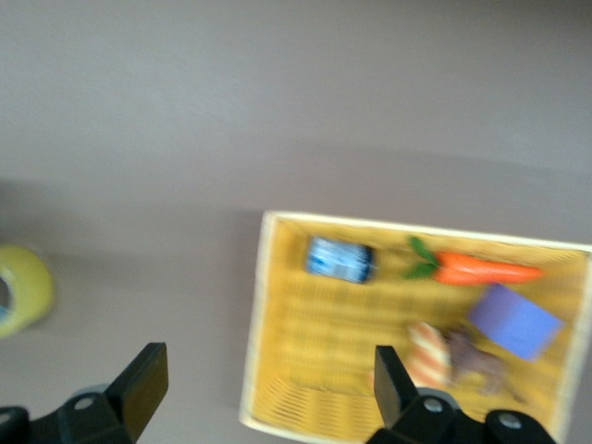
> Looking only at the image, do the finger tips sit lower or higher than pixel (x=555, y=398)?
higher
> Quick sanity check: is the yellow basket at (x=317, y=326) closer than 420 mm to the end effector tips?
yes
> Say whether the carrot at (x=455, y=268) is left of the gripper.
no
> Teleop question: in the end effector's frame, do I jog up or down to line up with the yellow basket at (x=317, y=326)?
down
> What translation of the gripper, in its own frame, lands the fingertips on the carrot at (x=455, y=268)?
204 mm right, 26 mm down and 266 mm forward
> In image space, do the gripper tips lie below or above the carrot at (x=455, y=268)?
below
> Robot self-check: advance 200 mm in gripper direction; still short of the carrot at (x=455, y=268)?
yes
